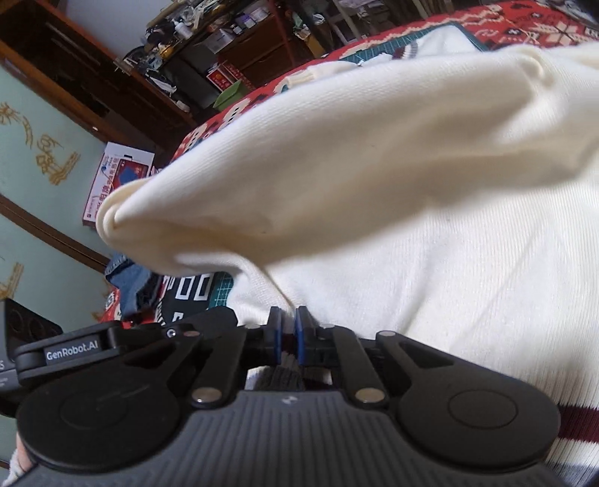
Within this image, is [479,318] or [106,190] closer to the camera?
[479,318]

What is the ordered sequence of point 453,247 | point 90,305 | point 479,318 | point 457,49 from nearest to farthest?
1. point 479,318
2. point 453,247
3. point 457,49
4. point 90,305

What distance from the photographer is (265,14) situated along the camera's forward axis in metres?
1.23

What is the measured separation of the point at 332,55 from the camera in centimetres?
37.8

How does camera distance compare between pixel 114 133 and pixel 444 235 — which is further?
pixel 114 133

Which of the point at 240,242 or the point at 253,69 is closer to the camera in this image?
the point at 240,242

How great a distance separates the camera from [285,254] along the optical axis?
0.610 ft

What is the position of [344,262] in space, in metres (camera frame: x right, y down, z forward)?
(0.034, 0.009, 0.166)

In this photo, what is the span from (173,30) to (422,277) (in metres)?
2.17

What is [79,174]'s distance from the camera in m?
1.29

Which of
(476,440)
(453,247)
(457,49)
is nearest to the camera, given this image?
(476,440)

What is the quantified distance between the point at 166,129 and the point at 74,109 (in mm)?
1171

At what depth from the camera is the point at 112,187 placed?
1350 mm

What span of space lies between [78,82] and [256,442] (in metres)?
3.17

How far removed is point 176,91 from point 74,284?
60.37 inches

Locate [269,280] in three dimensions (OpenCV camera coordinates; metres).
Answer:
(-0.012, 0.023, 0.186)

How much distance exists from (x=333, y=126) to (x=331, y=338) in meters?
0.09

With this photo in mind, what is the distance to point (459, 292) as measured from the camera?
118 millimetres

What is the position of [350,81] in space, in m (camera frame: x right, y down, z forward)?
(0.028, -0.073, 0.105)

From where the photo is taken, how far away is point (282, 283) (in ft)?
0.61

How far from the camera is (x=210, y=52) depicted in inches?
70.29

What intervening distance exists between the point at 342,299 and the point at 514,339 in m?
0.10

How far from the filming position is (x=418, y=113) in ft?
0.35
